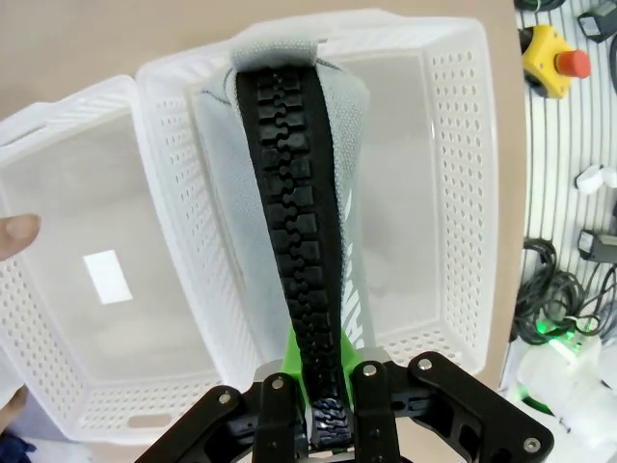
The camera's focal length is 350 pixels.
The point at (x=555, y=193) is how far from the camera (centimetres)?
45.6 cm.
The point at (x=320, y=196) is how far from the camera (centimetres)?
9.8 cm.
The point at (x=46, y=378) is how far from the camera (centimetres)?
27.6 cm.
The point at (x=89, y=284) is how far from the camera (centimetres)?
27.0 cm.
